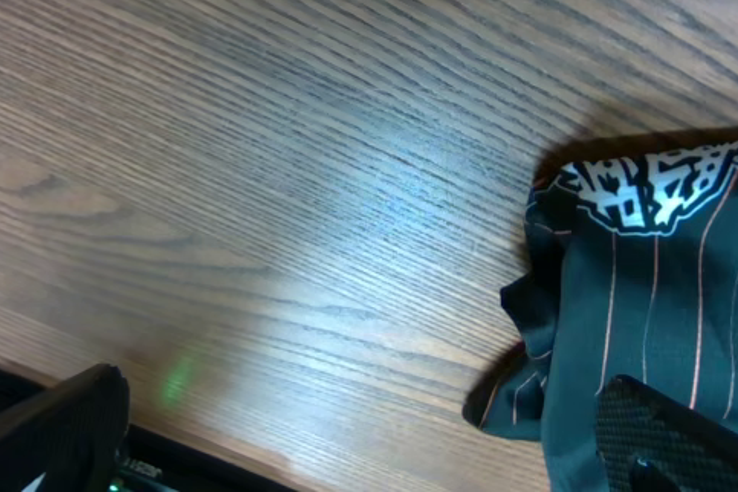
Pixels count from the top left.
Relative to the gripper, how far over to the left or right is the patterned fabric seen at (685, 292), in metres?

right: 0.08 m

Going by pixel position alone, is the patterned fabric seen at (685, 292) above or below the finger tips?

above

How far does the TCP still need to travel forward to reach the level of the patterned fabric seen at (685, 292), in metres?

0.03 m

